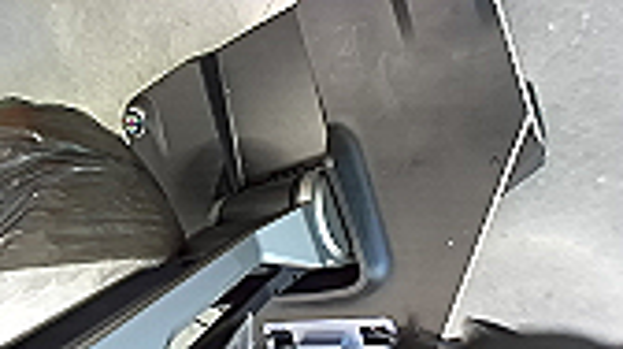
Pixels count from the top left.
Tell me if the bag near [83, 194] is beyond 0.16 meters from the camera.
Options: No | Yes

Yes

